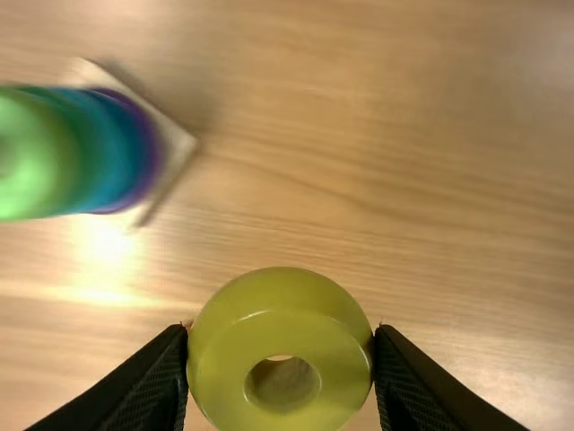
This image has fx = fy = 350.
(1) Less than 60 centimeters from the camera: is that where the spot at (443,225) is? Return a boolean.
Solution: true
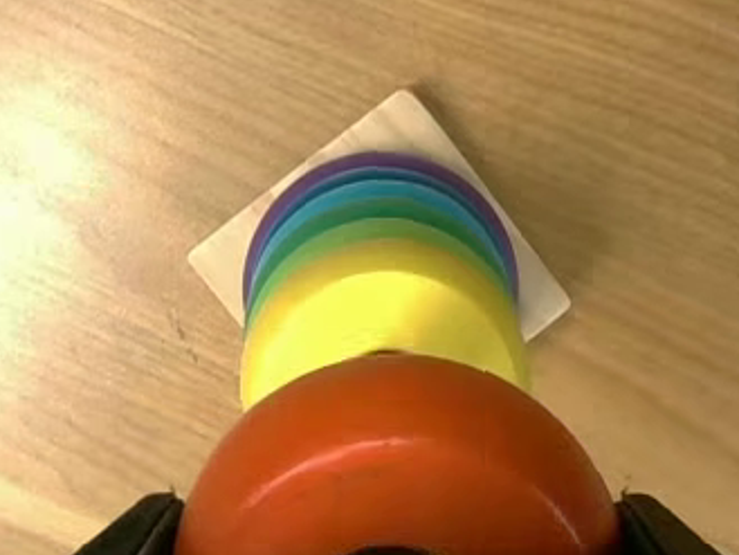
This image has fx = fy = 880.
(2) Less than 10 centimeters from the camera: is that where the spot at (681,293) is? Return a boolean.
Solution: false
